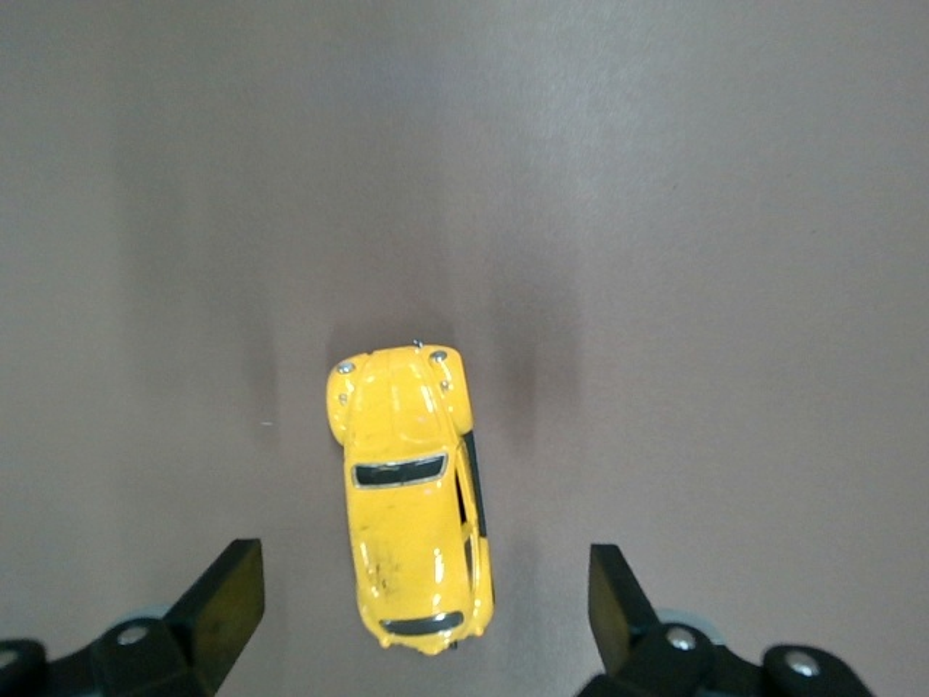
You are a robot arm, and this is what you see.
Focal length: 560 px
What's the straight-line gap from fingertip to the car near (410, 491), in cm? That's about 2.2 centimetres.
